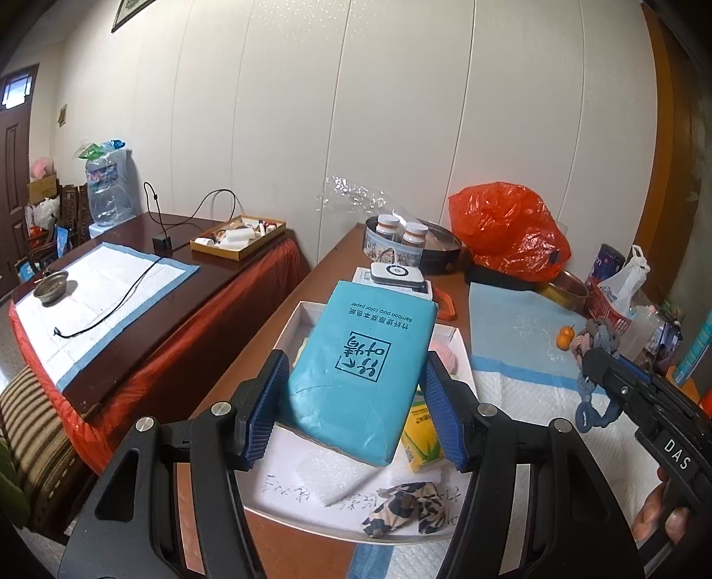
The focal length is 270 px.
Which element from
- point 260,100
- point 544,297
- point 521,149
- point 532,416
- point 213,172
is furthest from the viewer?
point 213,172

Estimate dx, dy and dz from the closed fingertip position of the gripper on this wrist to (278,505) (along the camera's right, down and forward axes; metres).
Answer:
(-0.070, 0.168, 0.063)

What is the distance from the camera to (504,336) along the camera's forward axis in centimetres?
46.5

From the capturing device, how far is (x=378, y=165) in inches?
31.01

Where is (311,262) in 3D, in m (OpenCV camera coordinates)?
(-0.155, -0.108, 1.020)

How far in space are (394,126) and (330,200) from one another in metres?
0.306

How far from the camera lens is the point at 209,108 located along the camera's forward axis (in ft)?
2.611

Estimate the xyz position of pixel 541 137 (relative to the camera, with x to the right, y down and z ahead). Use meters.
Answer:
(0.574, -0.467, 0.588)

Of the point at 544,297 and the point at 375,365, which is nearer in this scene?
the point at 375,365

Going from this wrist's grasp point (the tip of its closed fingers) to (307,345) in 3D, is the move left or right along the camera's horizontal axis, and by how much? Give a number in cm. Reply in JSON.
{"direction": "left", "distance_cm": 1.8}

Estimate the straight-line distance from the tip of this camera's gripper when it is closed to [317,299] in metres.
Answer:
0.365

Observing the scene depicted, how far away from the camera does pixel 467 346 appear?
43.2 centimetres

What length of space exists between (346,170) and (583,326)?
33.07 inches

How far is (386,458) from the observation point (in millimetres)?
82

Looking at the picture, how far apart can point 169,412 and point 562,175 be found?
120.9 centimetres

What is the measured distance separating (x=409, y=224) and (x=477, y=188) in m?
0.240

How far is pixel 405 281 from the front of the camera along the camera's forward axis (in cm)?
48.3

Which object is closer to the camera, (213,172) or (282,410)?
(282,410)

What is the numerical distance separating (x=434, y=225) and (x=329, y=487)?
73.7cm

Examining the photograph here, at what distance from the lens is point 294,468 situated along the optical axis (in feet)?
0.759

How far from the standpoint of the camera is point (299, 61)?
657 mm

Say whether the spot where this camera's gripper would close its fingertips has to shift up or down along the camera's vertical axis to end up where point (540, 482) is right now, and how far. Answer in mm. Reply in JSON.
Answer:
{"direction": "down", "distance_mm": 19}

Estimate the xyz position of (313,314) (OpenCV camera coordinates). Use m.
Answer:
(-0.061, 0.036, 0.423)

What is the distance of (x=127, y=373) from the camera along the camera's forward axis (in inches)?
13.66

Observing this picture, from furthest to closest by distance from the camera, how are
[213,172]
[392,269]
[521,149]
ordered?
1. [213,172]
2. [521,149]
3. [392,269]

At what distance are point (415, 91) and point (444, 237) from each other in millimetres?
455

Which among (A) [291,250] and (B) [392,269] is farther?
(A) [291,250]
